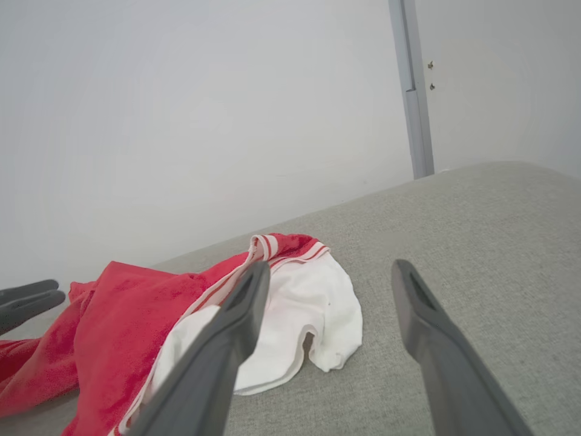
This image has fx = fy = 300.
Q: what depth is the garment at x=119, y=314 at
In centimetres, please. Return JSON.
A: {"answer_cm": 24.6}
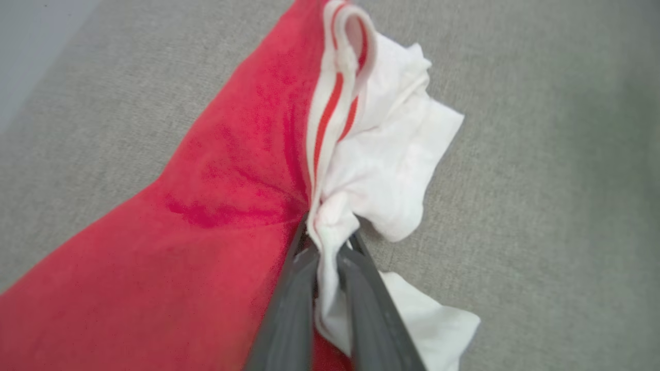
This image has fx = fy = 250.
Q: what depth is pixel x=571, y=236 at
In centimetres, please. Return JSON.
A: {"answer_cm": 14.6}
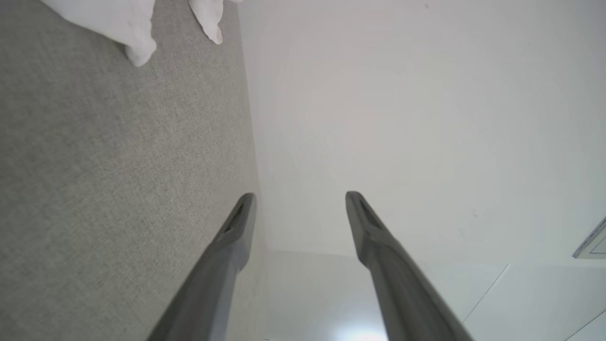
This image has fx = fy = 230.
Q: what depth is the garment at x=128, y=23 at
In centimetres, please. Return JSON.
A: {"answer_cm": 13.9}
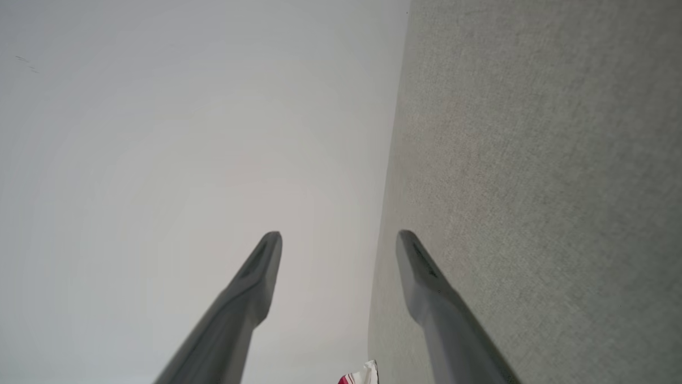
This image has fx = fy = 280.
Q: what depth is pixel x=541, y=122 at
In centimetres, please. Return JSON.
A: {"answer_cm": 14.7}
